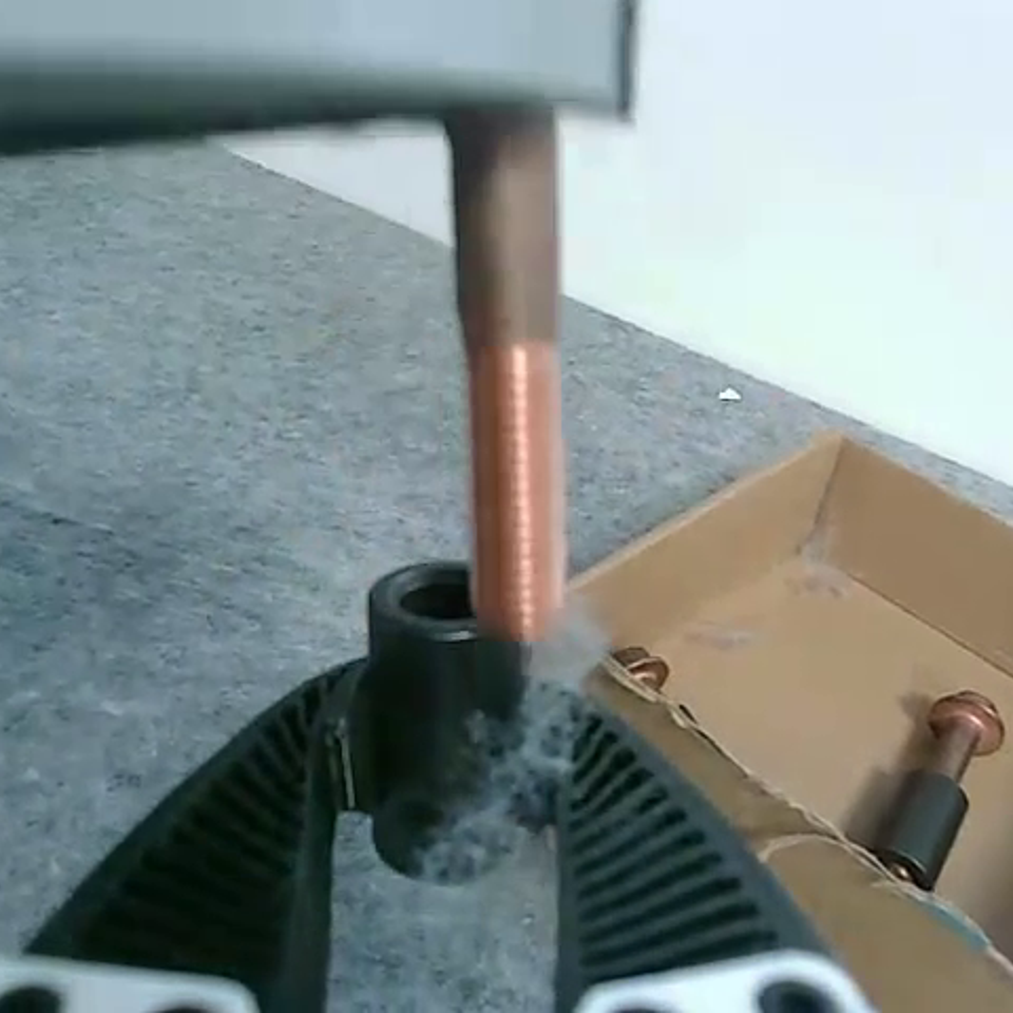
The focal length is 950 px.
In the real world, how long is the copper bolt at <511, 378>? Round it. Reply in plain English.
close to 6cm
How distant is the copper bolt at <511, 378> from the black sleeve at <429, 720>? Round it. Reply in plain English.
~4cm
